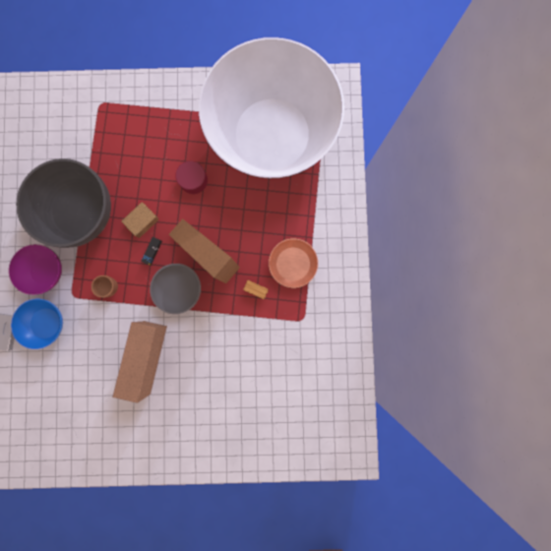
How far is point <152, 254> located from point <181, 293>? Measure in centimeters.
Around 9.6 cm.

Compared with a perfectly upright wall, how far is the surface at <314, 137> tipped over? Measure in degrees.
Around 28°.

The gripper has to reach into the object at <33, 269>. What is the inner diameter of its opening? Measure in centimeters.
Around 9.5 cm.

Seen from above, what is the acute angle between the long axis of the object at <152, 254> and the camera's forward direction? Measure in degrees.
Around 26°.

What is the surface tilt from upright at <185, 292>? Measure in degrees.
Around 88°.

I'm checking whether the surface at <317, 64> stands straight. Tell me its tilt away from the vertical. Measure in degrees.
Around 19°.

